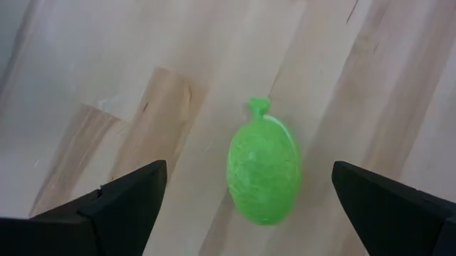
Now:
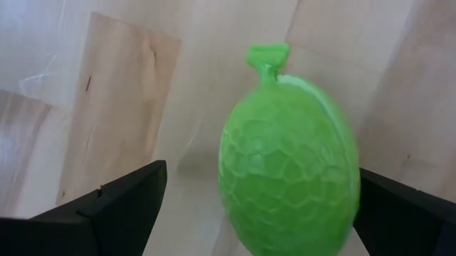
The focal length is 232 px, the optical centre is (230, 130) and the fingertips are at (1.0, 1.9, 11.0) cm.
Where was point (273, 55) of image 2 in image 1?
[262, 104]
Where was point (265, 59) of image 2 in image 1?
[257, 105]
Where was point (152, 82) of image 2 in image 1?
[186, 110]
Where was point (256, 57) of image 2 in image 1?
[251, 103]
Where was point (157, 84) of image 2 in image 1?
[190, 112]
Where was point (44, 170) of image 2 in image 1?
[102, 161]
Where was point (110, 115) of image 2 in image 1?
[155, 128]
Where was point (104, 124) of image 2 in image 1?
[150, 133]
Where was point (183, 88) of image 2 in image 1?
[205, 116]
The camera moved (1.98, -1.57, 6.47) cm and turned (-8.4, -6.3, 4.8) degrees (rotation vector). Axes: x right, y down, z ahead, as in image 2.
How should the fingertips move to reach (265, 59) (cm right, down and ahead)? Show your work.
Match in image 1: (257, 105)
Lens distortion: small
Corrected for the turn = (257, 105) rotated by (8.4, 6.3, -4.8) degrees = (281, 66)
Disparity in x = 281 - 265 = 16 px
Pixels from centre = 281 - 230 = 51 px
Depth = (focal length * move right - pixels from centre * move ahead) / disparity = (232 * 1.98 - 51 * 6.47) / 16 = (459.36 - 329.97) / 16 = 129.39 / 16 = 8.1 cm
Right of the camera = (x - centre x) * depth / focal length = (265 - 230) * 8.1 / 232 = 1.2 cm
Down from the camera = (y - centre y) * depth / focal length = (59 - 130) * 8.1 / 232 = -2.5 cm
From the fingertips = (right, down, depth) - fingertips = (1.2, -2.5, 8.1) - (1.0, 1.9, 11.0) = (0.2, -4.4, -2.9) cm
Between the fingers? no
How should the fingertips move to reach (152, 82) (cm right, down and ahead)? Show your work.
Match in image 1: (186, 110)
Lens distortion: small
Corrected for the turn = (186, 110) rotated by (8.4, 6.3, -4.8) degrees = (208, 78)
Disparity in x = 208 - 152 = 56 px
Pixels from centre = 208 - 230 = -22 px
Depth = (focal length * move right - pixels from centre * move ahead) / disparity = (232 * 1.98 - (-22) * 6.47) / 56 = (459.36 - (-142.34)) / 56 = 601.7 / 56 = 10.7 cm
Right of the camera = (x - centre x) * depth / focal length = (152 - 230) * 10.7 / 232 = -3.6 cm
Down from the camera = (y - centre y) * depth / focal length = (82 - 130) * 10.7 / 232 = -2.2 cm
From the fingertips = (right, down, depth) - fingertips = (-3.6, -2.2, 10.7) - (1.0, 1.9, 11.0) = (-4.6, -4.1, -0.3) cm
Between the fingers? no
